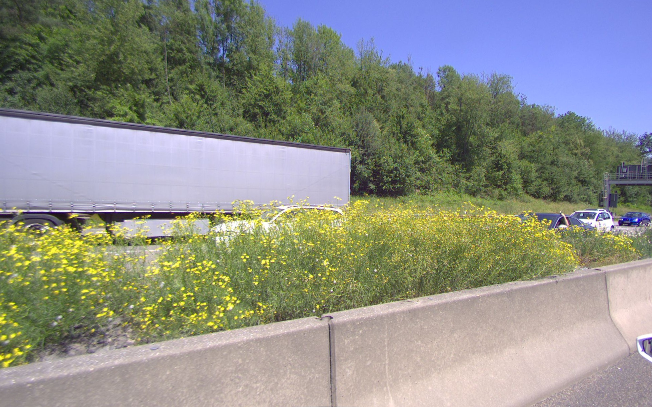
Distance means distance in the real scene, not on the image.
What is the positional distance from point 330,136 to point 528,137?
175ft

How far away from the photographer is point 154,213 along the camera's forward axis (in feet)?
39.1

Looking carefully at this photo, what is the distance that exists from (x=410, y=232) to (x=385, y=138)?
3813 cm

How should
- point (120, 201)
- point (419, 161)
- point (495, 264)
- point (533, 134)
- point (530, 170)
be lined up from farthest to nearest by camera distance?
point (533, 134) > point (530, 170) > point (419, 161) > point (120, 201) > point (495, 264)

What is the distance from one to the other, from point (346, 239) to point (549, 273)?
212 centimetres

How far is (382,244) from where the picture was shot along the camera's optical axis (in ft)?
9.33

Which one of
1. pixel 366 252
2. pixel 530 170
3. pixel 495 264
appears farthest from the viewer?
pixel 530 170

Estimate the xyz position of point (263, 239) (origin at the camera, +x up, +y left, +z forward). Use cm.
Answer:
(-23, 46, 236)

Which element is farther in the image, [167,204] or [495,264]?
[167,204]

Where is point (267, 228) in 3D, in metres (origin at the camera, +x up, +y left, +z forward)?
(-0.16, 0.46, 2.51)

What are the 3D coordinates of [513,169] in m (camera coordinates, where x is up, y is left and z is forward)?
(5.81, -30.26, 54.64)

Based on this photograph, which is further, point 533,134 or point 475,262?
point 533,134

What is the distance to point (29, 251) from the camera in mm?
2266

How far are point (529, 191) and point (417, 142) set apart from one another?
1329 inches

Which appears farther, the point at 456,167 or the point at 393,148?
the point at 456,167

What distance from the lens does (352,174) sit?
15.9 m

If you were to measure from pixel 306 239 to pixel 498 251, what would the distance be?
1.81 m

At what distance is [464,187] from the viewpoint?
165 feet

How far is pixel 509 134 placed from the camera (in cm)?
5688

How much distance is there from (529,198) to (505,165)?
6655 millimetres

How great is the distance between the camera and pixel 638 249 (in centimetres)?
589

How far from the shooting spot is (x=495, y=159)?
195 ft

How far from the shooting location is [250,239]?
260 centimetres
